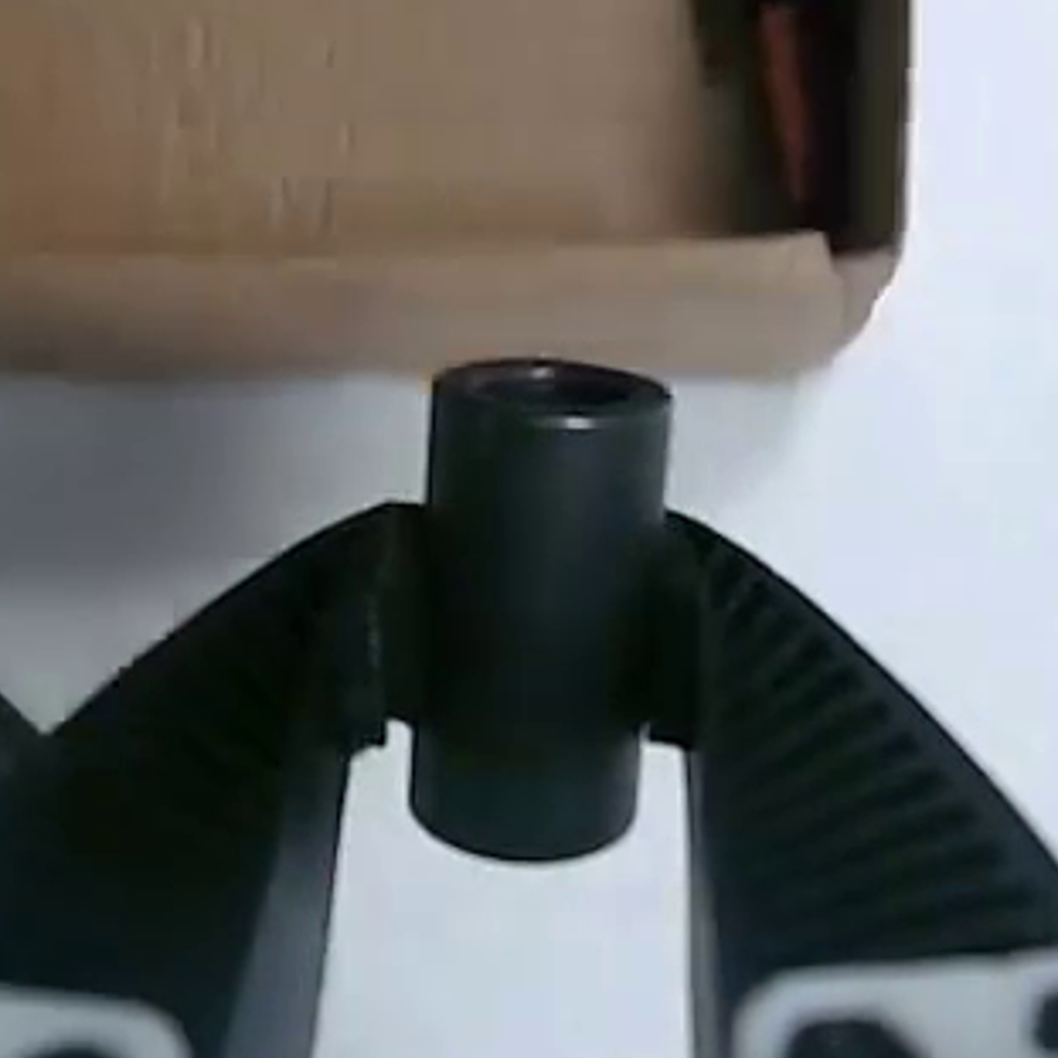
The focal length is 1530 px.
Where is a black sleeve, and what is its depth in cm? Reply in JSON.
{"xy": [539, 549], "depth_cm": 12.6}
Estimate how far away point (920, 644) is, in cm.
22.4
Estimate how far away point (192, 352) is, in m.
0.225
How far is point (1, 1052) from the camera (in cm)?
7.3
